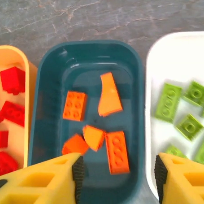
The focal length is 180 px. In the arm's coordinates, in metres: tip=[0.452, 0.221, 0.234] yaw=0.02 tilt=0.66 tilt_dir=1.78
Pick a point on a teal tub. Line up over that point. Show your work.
Teal tub: pixel (49, 123)
Spot straight below the gripper: (136, 140)
Error right in the picture ≈ -0.144 m
Error up in the picture ≈ 0.027 m
Picture right, in the arm's axes = (cos(yaw), sin(yaw)) = (cos(0.02), sin(0.02)) = (1.000, 0.020)
Picture up, in the arm's axes = (-sin(yaw), cos(yaw)) = (-0.020, 1.000)
Move = error right × picture right + error up × picture up = -0.144 × (1.000, 0.020) + 0.027 × (-0.020, 1.000) = (-0.145, 0.024) m
Target = tip + move = (0.452, 0.221) + (-0.145, 0.024) = (0.307, 0.245) m
Length of the move = √((-0.145)² + 0.024²) = 0.147 m
Lined up already (within 0.02 m)? 0.147 ≥ 0.02, so no
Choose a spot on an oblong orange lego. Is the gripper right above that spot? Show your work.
Oblong orange lego: pixel (117, 152)
Spot straight below the gripper: (136, 140)
Error right in the picture ≈ -0.030 m
Error up in the picture ≈ -0.020 m
Picture right, in the arm's axes = (cos(yaw), sin(yaw)) = (cos(0.02), sin(0.02)) = (1.000, 0.020)
Picture up, in the arm's axes = (-sin(yaw), cos(yaw)) = (-0.020, 1.000)
Move = error right × picture right + error up × picture up = -0.030 × (1.000, 0.020) + (-0.020) × (-0.020, 1.000) = (-0.030, -0.021) m
Target = tip + move = (0.452, 0.221) + (-0.030, -0.021) = (0.422, 0.200) m
Length of the move = √((-0.030)² + (-0.021)²) = 0.037 m
Lined up (within 0.02 m)? 0.037 ≥ 0.02, so no
